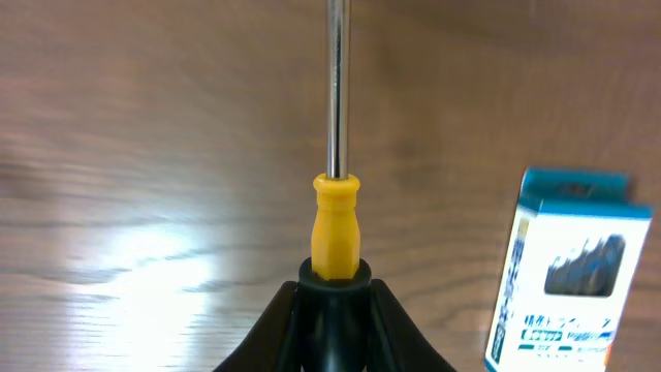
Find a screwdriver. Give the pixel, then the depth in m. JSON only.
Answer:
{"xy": [336, 221], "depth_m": 0.080}

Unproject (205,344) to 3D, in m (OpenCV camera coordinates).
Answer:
(-0.083, 0.108, 0.226)

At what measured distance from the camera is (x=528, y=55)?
0.20 metres

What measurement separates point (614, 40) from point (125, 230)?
1.059 ft

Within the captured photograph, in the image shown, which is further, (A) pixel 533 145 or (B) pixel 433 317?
(B) pixel 433 317

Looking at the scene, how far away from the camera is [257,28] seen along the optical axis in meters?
0.19

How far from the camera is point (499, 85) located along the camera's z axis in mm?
205

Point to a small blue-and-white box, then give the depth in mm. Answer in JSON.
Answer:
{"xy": [563, 273], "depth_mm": 211}

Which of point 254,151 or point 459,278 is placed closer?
point 254,151

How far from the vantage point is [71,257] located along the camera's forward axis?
20.6 cm

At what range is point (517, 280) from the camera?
215 mm

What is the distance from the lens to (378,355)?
69mm

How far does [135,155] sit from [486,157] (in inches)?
8.48

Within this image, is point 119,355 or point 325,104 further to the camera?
point 119,355

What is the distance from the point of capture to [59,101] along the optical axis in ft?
0.61

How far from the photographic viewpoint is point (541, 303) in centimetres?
21.3

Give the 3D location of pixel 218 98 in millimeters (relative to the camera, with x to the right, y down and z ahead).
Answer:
(-63, -50, 193)

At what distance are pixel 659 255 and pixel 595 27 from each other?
169 mm

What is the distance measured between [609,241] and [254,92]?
238 mm
